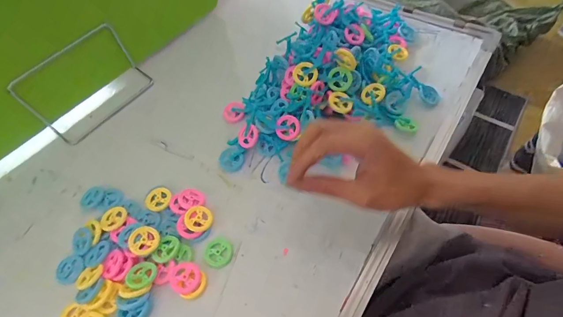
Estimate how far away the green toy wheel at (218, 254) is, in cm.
33.9
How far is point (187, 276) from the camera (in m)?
0.32
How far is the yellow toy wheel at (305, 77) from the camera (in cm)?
38.9
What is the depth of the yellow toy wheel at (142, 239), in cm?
33.1
